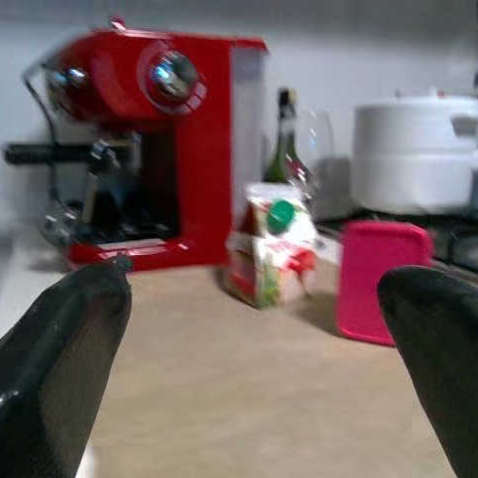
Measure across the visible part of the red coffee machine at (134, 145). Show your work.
Physical size ~ 24.7 cm
Opposite edges: (120, 253), (150, 30)
Size in pixels = sqrt((150 - 120)**2 + (253 - 30)**2) = 225 px
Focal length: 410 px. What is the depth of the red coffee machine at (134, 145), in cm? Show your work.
Depth = focal length * physical size / size in pixels = 410 * 24.7 / 225 = 45.0 cm
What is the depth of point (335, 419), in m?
0.231
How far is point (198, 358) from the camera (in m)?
0.302
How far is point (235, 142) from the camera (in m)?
0.499
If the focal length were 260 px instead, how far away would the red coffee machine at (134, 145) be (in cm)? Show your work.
Depth = focal length * physical size / size in pixels = 260 * 24.7 / 225 = 28.5 cm
